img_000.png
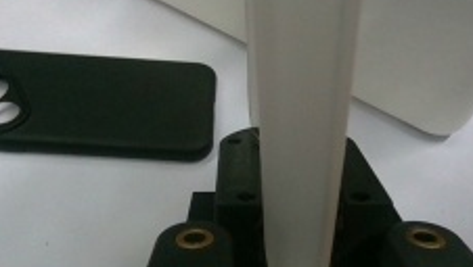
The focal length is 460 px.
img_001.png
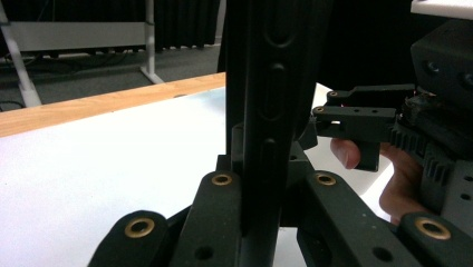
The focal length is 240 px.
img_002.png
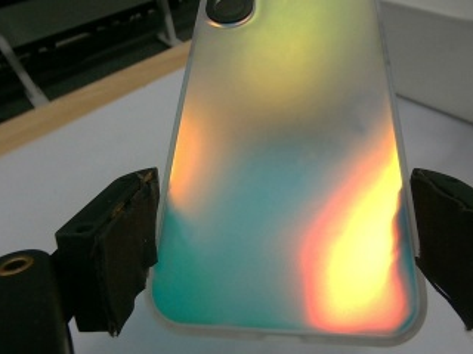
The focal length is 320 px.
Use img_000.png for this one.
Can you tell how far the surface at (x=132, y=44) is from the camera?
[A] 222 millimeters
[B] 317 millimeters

B

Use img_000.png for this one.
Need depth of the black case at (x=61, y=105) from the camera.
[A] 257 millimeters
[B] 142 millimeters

A

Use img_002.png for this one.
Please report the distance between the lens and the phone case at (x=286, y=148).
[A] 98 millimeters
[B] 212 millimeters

A

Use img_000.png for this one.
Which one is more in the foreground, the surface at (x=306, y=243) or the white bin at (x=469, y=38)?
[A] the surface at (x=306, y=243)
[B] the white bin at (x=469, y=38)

A

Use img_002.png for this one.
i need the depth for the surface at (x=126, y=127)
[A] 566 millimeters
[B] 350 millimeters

B

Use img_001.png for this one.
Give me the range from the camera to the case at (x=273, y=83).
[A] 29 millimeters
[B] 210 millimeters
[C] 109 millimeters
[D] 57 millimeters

D

